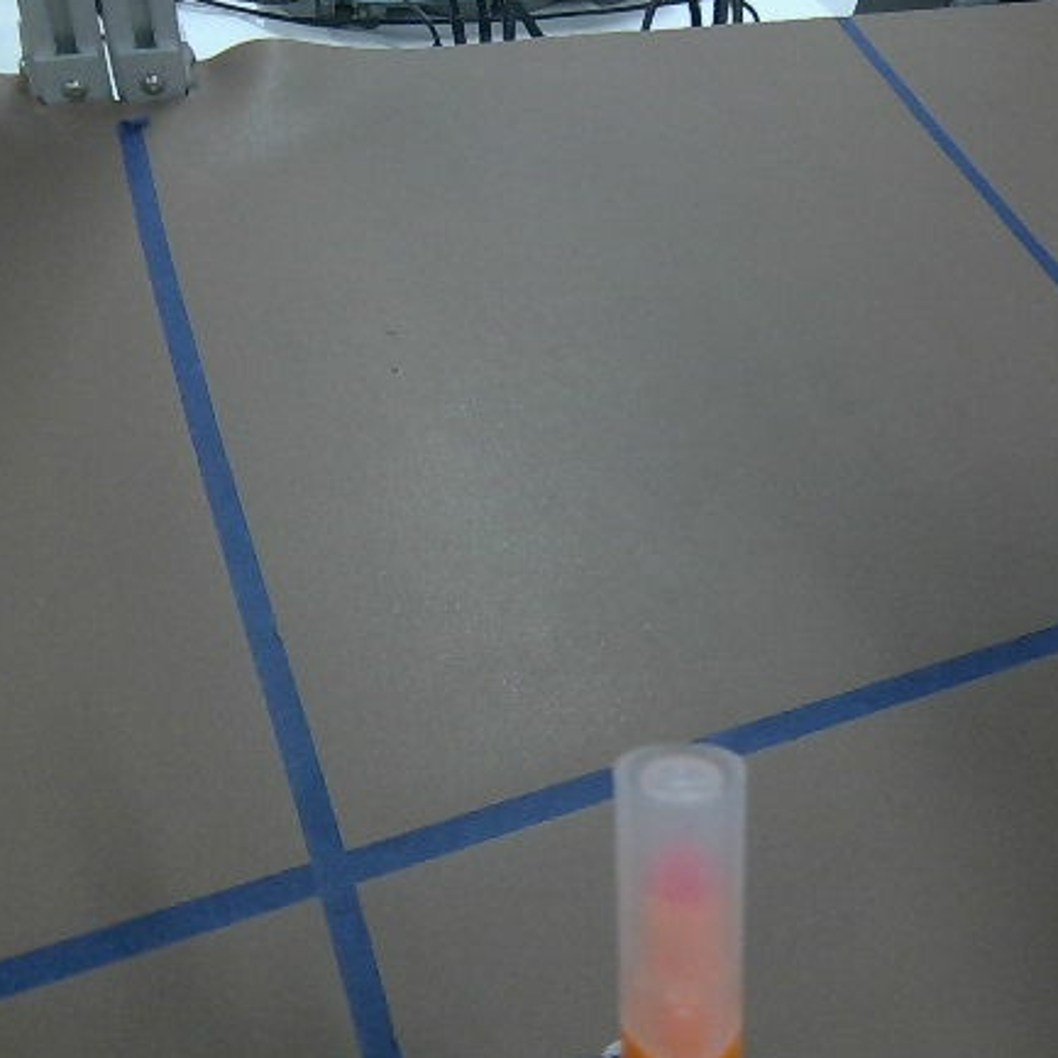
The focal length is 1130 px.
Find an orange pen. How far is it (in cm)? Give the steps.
Pixel: (680, 795)
Edges: (619, 923), (741, 923)
Size in pixels = 741 - 619 = 122 px
Physical size ≈ 1.7 cm
Distance = focal length * physical size / size in pixels = 1130 * 1.7 / 122 = 15.7 cm
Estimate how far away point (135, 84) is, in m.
0.509
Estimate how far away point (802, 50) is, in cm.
63.6
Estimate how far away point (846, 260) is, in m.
0.532
